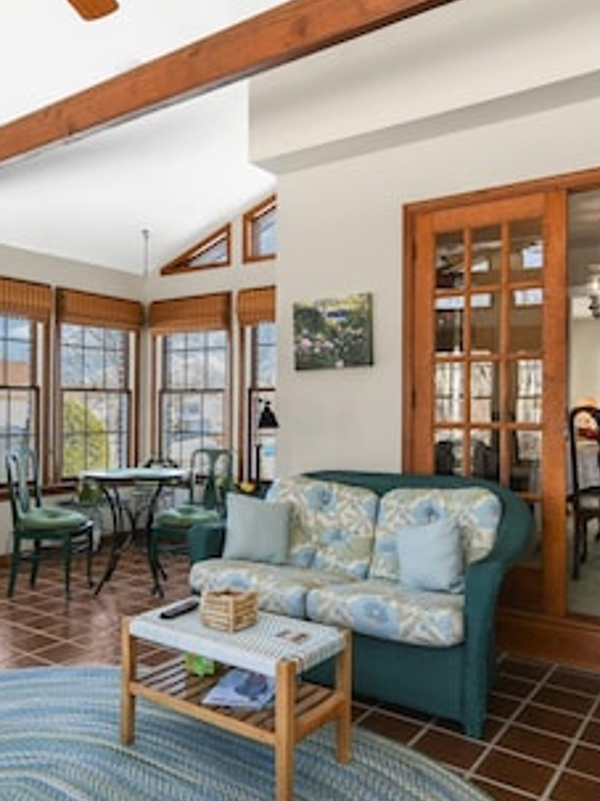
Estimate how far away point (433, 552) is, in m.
2.92
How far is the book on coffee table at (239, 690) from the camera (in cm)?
240.8
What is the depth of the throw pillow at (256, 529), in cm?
340.3
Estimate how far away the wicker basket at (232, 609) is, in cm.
242.4
